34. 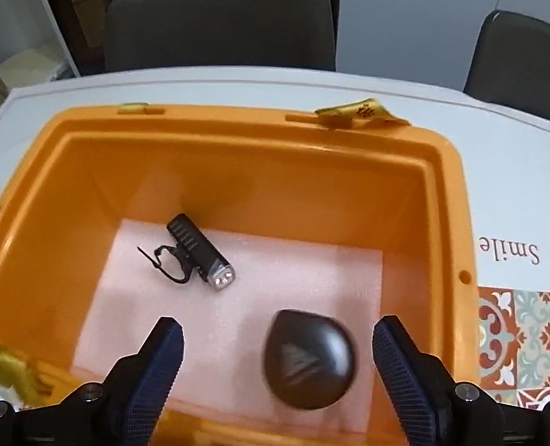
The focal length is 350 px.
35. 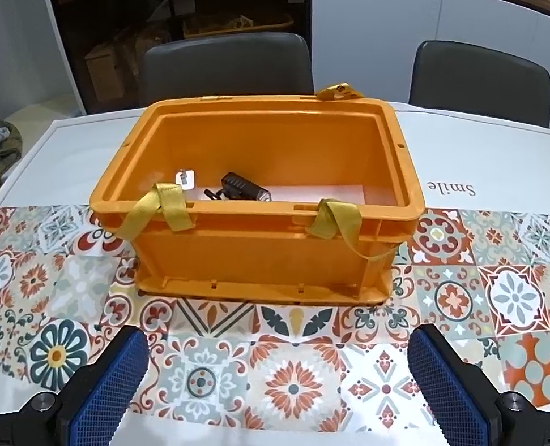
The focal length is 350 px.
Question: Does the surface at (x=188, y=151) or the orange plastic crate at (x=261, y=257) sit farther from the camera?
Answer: The surface at (x=188, y=151)

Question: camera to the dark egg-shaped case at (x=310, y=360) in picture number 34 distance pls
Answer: 19.8 cm

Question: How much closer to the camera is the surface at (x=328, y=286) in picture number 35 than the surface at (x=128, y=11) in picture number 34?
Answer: 9.0 cm

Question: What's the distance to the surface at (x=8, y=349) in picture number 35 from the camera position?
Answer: 33.2 cm

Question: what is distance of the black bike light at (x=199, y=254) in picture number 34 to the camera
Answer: 27.5 cm

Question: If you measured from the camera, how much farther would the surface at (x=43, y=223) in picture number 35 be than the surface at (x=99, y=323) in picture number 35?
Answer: 11.7 cm

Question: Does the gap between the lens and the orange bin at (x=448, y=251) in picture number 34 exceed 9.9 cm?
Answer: Yes

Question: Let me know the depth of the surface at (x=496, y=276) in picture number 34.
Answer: 29.5 cm

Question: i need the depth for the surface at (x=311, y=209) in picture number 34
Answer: 26.4 cm

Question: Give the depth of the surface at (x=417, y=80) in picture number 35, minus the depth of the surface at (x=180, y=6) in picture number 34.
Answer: 17.7 cm

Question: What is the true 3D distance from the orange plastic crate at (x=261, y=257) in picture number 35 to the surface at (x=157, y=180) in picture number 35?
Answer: 16.9 cm

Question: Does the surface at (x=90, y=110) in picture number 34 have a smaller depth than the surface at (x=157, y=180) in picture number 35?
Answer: Yes

